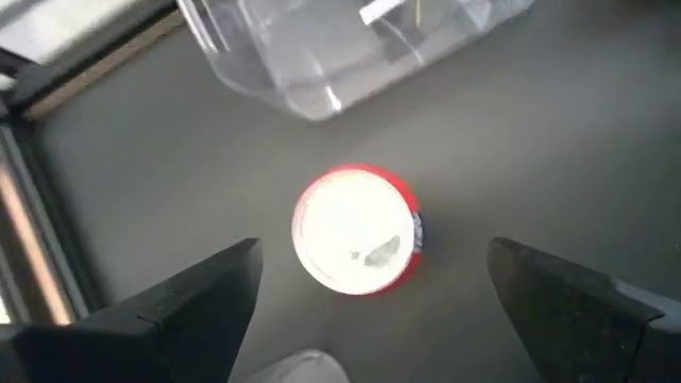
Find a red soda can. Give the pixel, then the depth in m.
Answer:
[355,226], 0.152 m

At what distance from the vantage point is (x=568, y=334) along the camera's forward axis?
7.5cm

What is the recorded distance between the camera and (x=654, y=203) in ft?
0.797

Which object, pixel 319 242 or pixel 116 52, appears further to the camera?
pixel 116 52

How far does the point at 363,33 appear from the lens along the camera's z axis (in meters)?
0.280

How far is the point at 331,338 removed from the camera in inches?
10.76

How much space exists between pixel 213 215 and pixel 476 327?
228 mm

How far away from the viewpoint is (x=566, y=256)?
0.819ft

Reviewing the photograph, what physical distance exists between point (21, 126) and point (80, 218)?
10.6 centimetres

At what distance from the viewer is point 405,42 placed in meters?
0.275

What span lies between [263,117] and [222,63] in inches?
3.45

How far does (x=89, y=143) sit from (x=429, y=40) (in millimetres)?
314

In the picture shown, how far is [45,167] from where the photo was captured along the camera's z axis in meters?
0.320

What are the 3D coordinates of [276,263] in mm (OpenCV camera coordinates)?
(-55, 56, 283)

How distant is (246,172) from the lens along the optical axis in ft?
0.951

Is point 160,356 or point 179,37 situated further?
point 179,37

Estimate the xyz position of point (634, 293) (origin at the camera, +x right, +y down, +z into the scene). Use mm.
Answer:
(59, 20, 69)

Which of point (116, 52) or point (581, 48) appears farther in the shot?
point (116, 52)
